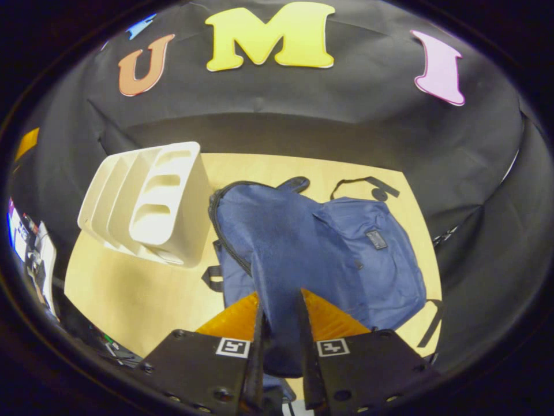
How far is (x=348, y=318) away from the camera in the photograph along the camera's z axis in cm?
8.8

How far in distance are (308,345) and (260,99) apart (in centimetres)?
57.9

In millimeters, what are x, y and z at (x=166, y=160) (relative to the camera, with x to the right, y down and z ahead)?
(-248, -129, 368)

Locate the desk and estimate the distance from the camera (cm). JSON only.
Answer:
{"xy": [131, 300], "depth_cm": 30.4}

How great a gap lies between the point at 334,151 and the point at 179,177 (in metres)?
0.470

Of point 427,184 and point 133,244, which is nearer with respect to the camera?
point 133,244

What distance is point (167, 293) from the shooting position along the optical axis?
0.330m

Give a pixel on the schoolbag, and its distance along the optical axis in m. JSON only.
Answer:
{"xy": [368, 254], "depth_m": 0.339}

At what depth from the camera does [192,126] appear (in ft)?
1.841

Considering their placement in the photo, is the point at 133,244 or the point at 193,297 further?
the point at 133,244

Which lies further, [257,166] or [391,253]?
[257,166]

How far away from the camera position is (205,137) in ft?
1.971

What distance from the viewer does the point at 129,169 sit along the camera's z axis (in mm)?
352

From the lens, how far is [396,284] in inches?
11.53

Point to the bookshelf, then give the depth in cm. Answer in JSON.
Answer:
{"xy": [154, 202], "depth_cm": 31.1}

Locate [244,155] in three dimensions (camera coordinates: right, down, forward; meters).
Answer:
(-0.110, -0.209, 0.638)

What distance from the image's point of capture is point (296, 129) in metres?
0.528

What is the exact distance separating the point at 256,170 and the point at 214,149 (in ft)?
0.686

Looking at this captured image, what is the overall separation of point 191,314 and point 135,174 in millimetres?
399

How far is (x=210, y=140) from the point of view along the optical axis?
0.613 metres
